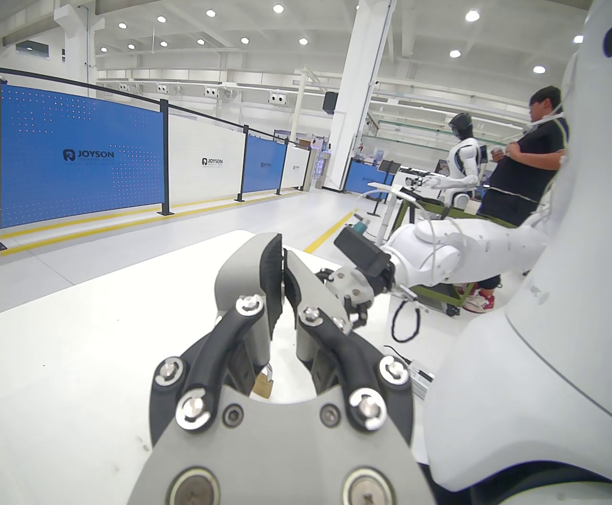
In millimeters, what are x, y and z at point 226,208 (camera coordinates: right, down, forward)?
(-877, -650, 3177)

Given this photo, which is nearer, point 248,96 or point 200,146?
point 200,146

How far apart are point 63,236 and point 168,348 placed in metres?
2.03

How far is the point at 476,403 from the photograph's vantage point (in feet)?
0.69

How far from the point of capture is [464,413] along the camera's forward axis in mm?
218

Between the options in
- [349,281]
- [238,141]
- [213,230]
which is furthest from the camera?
[238,141]

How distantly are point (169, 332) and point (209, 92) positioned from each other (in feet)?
23.09

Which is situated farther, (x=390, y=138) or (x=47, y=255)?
(x=390, y=138)

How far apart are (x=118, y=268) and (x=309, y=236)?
2060mm

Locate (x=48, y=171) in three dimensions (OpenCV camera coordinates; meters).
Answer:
(-1.744, -0.600, 1.516)

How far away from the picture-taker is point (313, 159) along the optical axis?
5.26 metres

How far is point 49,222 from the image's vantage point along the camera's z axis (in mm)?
1634

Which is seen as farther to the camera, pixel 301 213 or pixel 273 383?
pixel 301 213

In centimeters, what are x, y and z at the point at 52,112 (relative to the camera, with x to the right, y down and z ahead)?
(-164.0, -98.6, 141.0)

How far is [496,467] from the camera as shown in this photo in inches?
7.09

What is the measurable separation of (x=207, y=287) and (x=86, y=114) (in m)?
2.08

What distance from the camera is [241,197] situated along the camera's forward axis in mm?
3738

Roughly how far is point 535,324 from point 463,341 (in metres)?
0.09

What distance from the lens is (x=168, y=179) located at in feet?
8.07

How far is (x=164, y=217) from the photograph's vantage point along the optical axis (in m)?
2.41

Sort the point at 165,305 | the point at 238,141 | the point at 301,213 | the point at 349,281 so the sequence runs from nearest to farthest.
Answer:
the point at 349,281 < the point at 165,305 < the point at 238,141 < the point at 301,213

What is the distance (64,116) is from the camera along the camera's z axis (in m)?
1.49

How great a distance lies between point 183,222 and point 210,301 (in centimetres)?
218.4
